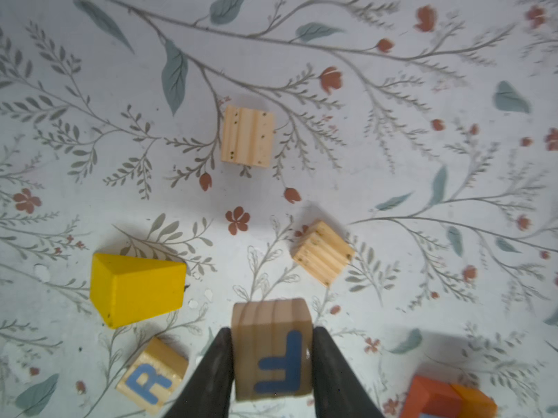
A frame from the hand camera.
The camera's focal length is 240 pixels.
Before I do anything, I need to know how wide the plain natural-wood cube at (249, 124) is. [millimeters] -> Just about 29 mm.
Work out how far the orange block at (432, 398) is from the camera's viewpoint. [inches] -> 6.4 in from the camera.
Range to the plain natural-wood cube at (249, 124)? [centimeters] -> I'd estimate 13.8 cm.
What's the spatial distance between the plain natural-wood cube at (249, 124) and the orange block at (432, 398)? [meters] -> It comes to 0.211 m.
